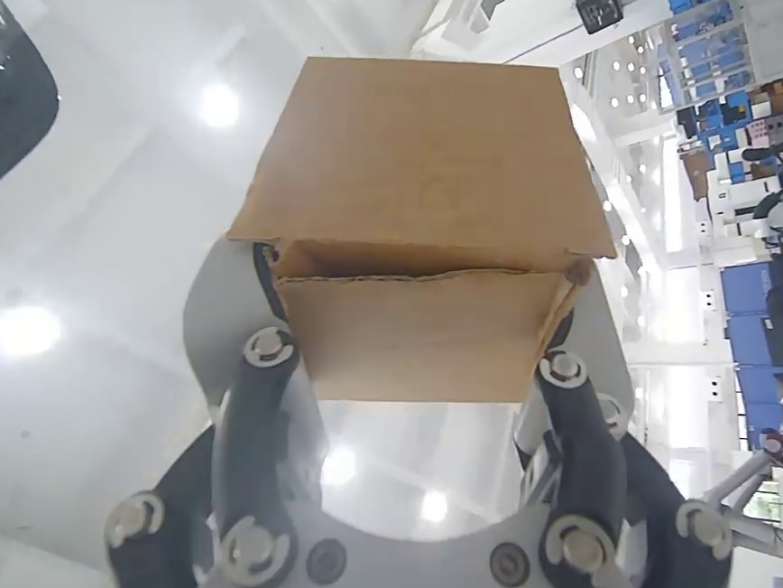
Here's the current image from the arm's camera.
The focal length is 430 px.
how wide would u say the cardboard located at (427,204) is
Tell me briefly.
A gripper closing on the cardboard located at (427,204) needs an opening of about 86 mm.

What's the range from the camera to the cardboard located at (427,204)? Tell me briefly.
The cardboard located at (427,204) appears at a camera distance of 100 mm.

